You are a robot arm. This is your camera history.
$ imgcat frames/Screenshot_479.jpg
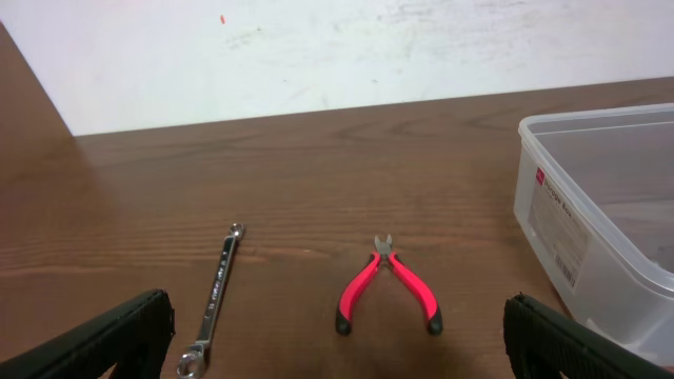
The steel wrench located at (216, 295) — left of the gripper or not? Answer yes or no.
yes

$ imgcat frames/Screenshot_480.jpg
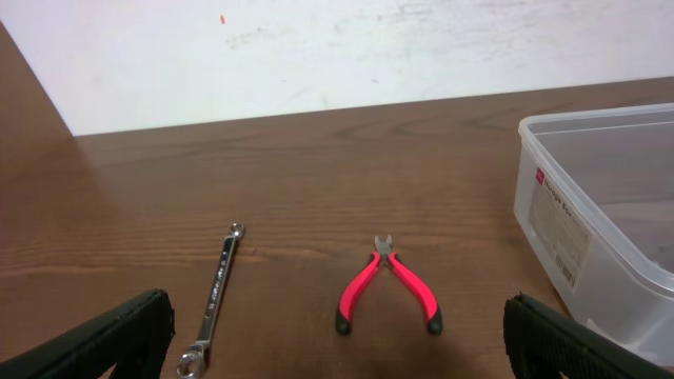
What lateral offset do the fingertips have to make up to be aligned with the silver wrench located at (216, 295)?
Close to 10.9 cm to the left.

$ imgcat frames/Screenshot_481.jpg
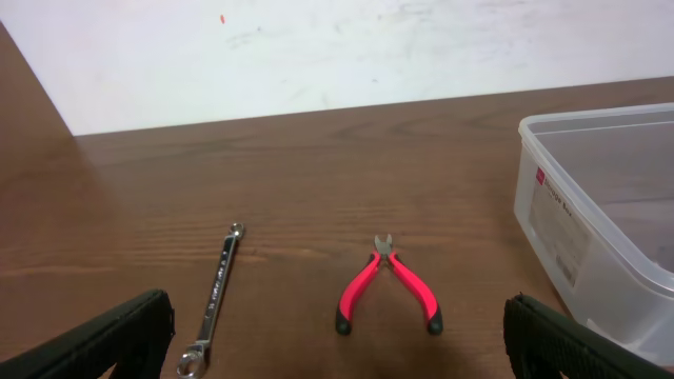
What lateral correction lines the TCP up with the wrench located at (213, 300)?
Close to 11.0 cm to the left.

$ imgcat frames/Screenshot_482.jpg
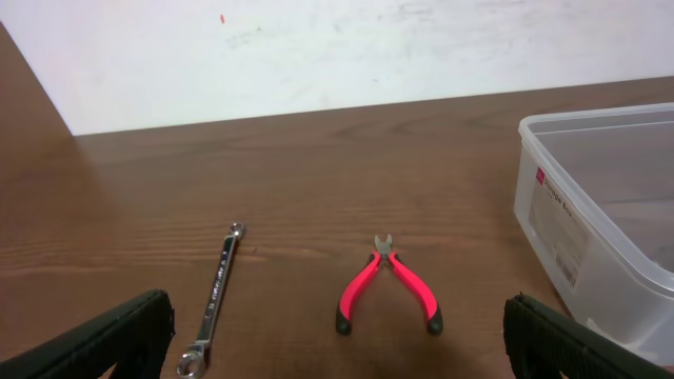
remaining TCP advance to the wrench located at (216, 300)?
15.4 cm from the fingertips.

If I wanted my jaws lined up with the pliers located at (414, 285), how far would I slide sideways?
6.1 cm to the right, roughly.

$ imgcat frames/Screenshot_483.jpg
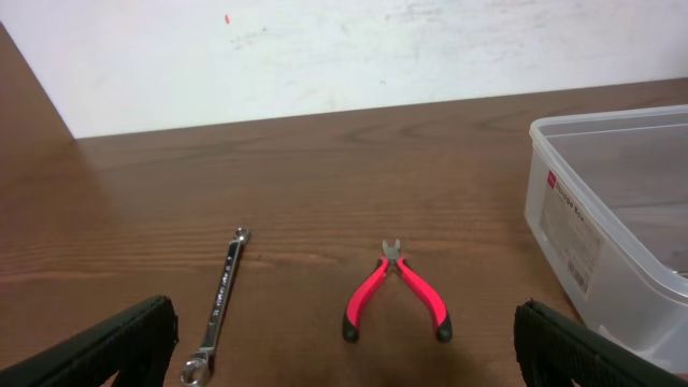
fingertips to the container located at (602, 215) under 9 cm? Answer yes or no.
no

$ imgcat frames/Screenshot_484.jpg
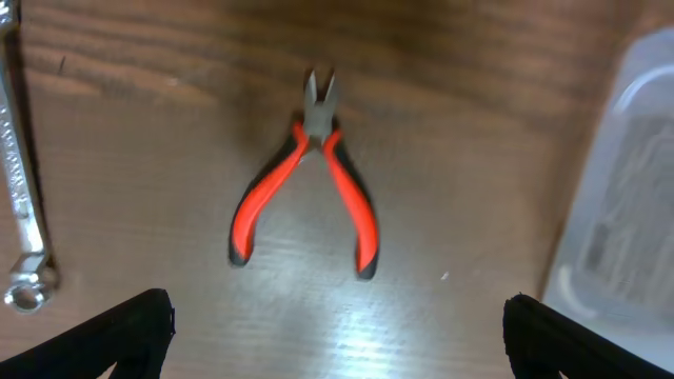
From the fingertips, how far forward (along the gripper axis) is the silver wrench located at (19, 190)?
Still 8.9 cm.

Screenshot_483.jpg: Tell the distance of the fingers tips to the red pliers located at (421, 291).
It's 19.7 cm.

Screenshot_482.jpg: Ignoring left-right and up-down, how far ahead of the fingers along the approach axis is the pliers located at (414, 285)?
Close to 14.4 cm.

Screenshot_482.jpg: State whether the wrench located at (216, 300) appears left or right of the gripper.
Left.

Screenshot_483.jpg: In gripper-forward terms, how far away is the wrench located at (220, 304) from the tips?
Estimated 15.6 cm.

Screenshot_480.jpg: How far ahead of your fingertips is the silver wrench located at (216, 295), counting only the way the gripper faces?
It's 15.9 cm.

